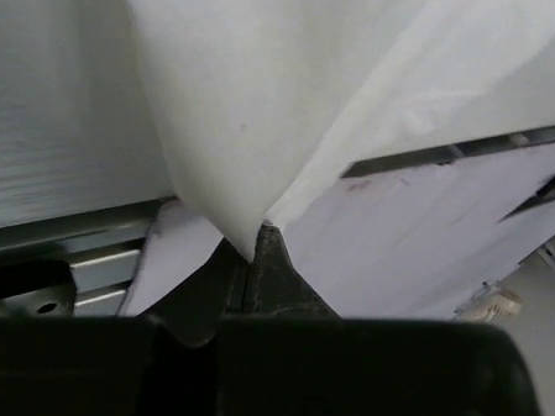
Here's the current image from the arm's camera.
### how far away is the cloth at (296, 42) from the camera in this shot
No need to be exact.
The camera's distance to the cloth at (296, 42) comes out to 13 centimetres.

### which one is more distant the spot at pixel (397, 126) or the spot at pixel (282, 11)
Looking at the spot at pixel (397, 126) and the spot at pixel (282, 11), the one further back is the spot at pixel (397, 126).

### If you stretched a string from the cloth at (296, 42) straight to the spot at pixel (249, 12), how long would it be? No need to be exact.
The distance of the cloth at (296, 42) from the spot at pixel (249, 12) is about 2 centimetres.

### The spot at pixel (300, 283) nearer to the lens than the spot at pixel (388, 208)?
Yes.

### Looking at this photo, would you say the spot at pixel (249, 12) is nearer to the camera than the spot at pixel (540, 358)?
Yes.

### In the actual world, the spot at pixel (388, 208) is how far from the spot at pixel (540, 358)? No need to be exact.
Measured point to point, the spot at pixel (388, 208) and the spot at pixel (540, 358) are 79 centimetres apart.

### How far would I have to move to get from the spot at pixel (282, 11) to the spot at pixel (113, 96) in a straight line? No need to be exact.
Measured point to point, the spot at pixel (282, 11) and the spot at pixel (113, 96) are 5 centimetres apart.

